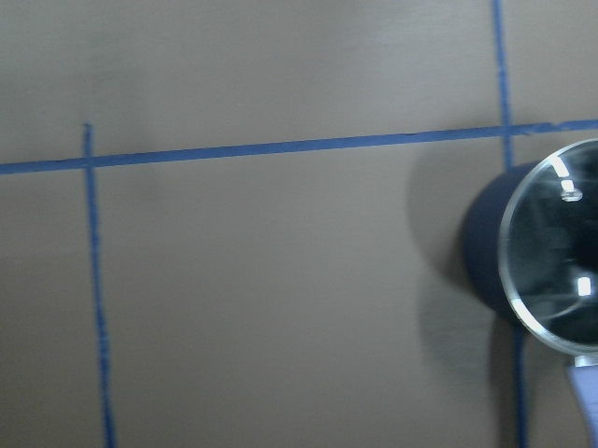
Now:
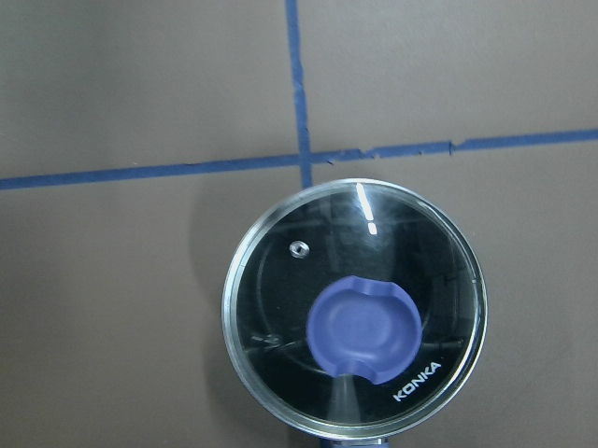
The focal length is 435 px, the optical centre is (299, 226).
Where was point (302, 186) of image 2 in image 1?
[503, 153]
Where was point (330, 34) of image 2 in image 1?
[527, 23]
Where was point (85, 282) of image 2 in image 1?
[313, 237]
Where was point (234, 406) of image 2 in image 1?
[442, 348]
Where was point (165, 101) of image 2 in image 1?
[387, 76]
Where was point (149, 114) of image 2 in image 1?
[372, 88]
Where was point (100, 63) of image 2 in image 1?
[330, 41]
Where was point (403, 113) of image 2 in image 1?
[585, 93]
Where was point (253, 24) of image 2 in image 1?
[463, 13]
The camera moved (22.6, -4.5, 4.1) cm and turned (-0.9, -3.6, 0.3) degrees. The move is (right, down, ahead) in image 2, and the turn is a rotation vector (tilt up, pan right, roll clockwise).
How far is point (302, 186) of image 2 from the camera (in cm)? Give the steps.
Match in image 1: (503, 153)
Lens distortion: small
With the camera's turn undone = (503, 153) rotated by (0.9, 3.6, -0.3) degrees = (538, 142)
Parallax in x = 538 − 302 = 236 px
Pixels from centre = 538 − 299 = 239 px
Depth = (focal length × move right − pixels from centre × move ahead) / parallax = (435 × 22.6 − 239 × 4.1) / 236 = (9831 − 979.9) / 236 = 8851.1 / 236 = 37.5 cm
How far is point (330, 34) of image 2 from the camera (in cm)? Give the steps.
Match in image 1: (527, 23)
Lens distortion: small
With the camera's turn undone = (527, 23) rotated by (0.9, 3.6, -0.3) degrees = (564, 6)
Parallax in x = 564 − 330 = 234 px
Pixels from centre = 564 − 299 = 265 px
Depth = (focal length × move right − pixels from centre × move ahead) / parallax = (435 × 22.6 − 265 × 4.1) / 234 = (9831 − 1086.5) / 234 = 8744.5 / 234 = 37.4 cm
